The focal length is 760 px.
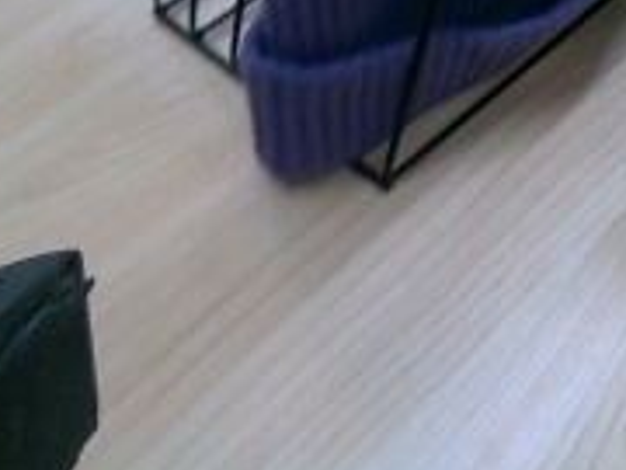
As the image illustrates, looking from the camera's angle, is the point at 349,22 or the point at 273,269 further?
the point at 273,269

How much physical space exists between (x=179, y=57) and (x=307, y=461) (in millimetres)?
198

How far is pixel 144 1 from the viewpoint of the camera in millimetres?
374

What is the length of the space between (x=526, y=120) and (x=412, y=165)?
49 mm

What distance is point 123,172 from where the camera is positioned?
0.31m

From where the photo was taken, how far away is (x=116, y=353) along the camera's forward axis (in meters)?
0.26

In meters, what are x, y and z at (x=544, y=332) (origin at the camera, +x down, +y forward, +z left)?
(0.031, 0.240, -0.075)

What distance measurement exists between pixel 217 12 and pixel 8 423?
12.25 inches

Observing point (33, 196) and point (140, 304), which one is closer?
point (140, 304)

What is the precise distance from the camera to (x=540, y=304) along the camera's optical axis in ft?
0.81

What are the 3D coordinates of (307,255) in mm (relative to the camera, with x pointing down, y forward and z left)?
(7, 273, 2)

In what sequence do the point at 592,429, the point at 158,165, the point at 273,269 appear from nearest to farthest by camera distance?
the point at 592,429
the point at 273,269
the point at 158,165

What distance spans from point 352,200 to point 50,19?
19.6cm

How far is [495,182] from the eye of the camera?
276 millimetres

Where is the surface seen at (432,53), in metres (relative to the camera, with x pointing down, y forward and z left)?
(-0.061, 0.254, -0.041)

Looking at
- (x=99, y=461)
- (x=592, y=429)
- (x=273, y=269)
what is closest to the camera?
(x=592, y=429)

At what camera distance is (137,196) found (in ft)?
0.99

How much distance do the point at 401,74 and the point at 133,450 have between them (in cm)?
15.1

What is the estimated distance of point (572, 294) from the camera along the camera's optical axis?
0.806ft

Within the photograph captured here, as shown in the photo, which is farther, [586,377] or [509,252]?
[509,252]

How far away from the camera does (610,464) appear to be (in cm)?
21.3

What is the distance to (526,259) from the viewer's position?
0.26 meters

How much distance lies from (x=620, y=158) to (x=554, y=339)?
79 millimetres
